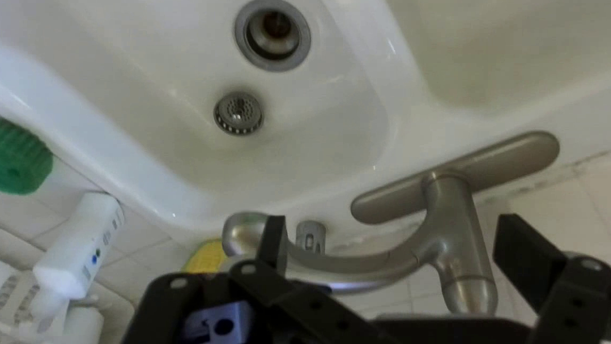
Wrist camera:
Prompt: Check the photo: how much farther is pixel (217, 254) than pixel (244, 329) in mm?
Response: approx. 469 millimetres

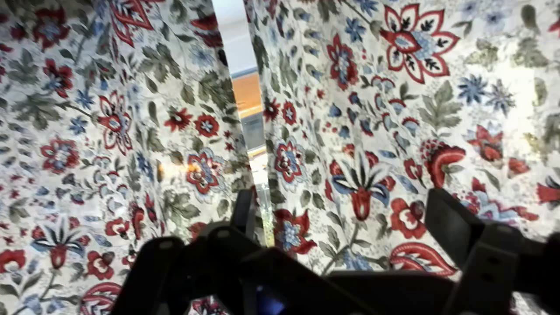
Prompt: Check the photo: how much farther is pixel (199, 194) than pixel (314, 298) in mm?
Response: approx. 187 millimetres

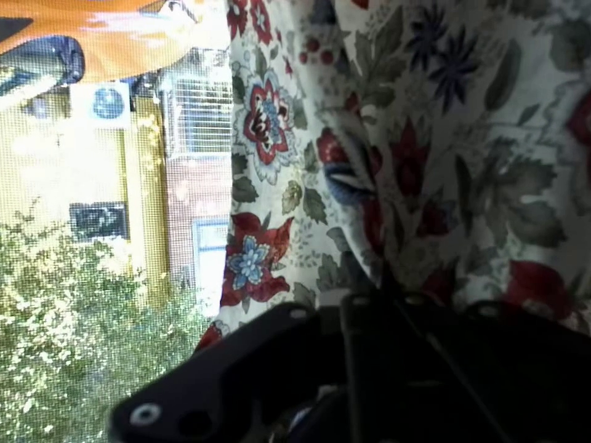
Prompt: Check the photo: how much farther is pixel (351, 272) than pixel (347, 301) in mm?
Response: approx. 29 millimetres

